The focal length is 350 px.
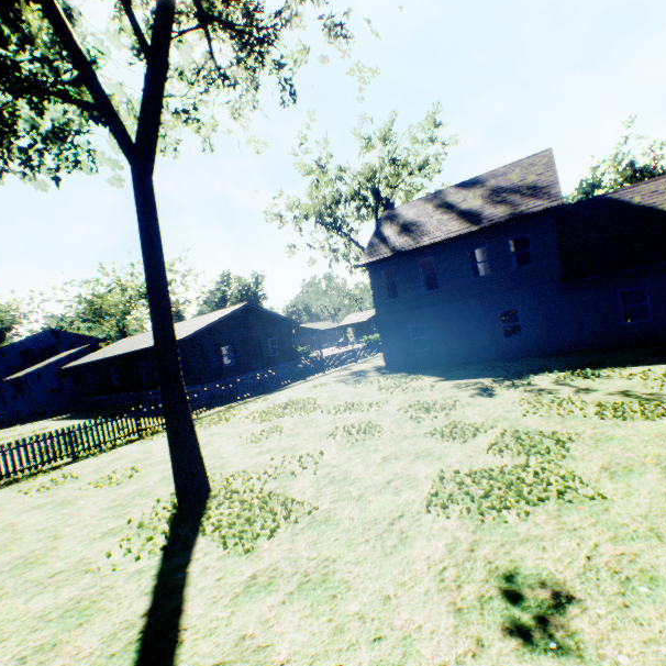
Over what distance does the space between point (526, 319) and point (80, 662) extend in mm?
19314

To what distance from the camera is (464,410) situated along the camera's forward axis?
10.1 m

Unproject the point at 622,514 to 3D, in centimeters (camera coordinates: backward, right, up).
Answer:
(-442, 372, -233)

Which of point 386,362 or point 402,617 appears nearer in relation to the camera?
point 402,617

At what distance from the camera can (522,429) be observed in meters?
8.02

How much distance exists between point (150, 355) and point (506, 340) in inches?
1022

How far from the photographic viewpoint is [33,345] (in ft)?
146

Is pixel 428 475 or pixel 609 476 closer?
pixel 609 476

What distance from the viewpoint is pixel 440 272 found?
1996 cm

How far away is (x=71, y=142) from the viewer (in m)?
8.12

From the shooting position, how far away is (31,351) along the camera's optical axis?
44107 mm

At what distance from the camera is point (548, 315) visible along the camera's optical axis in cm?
1722

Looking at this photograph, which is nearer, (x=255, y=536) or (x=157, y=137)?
(x=255, y=536)

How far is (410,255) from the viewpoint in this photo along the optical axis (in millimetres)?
20827

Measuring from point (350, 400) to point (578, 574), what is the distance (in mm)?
11609

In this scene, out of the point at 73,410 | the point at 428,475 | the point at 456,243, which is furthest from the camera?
the point at 73,410

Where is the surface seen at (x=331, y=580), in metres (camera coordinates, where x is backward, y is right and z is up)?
(-4.23, -0.02, -3.02)

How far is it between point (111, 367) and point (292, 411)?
25376mm

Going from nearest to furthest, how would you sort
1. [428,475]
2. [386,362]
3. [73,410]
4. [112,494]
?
1. [428,475]
2. [112,494]
3. [386,362]
4. [73,410]

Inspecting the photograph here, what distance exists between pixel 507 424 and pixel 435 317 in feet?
40.6

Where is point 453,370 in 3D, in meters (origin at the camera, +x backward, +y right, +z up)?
(-17.73, 6.12, -1.93)

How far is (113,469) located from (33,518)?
2884 mm

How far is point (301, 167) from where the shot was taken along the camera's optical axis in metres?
32.0
